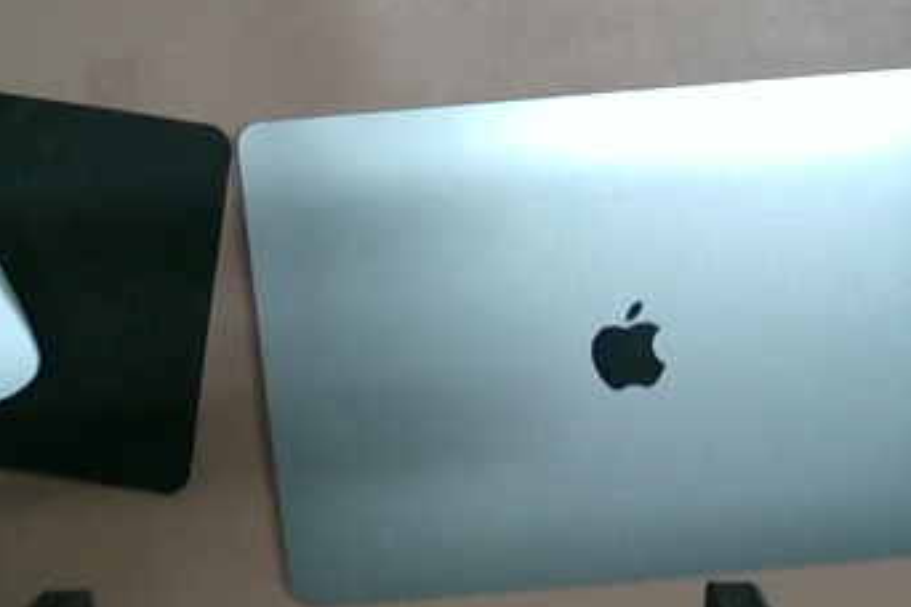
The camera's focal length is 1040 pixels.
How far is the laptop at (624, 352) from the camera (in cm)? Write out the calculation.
Real size ~ 21.1 cm
Opposite edges: (604, 93), (643, 579)
Size in pixels = sqrt((643 - 604)**2 + (579 - 93)**2) = 488 px
Distance = focal length * real size / size in pixels = 1040 * 21.1 / 488 = 45.0 cm
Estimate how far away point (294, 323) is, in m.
0.434
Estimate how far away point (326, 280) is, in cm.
43.1
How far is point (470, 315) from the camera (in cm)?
43.4
